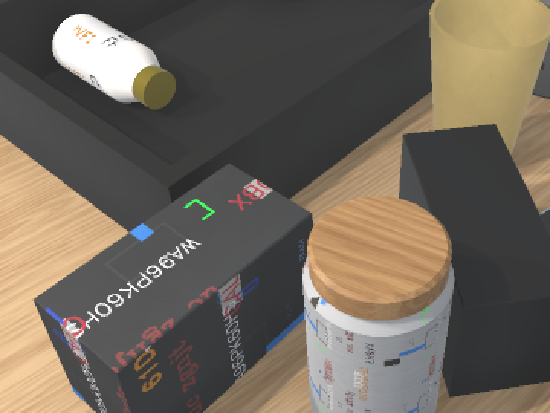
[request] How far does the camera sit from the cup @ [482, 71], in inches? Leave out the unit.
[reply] 17.7
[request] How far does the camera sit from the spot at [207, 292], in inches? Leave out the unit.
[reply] 14.3
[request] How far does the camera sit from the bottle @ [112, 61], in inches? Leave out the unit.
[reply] 22.5
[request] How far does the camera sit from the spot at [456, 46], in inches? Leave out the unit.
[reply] 17.6
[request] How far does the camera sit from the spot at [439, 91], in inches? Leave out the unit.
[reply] 19.2
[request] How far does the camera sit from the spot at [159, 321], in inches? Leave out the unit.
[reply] 14.0
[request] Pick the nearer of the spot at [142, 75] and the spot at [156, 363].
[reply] spot at [156, 363]
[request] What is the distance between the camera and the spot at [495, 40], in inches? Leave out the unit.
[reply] 20.0
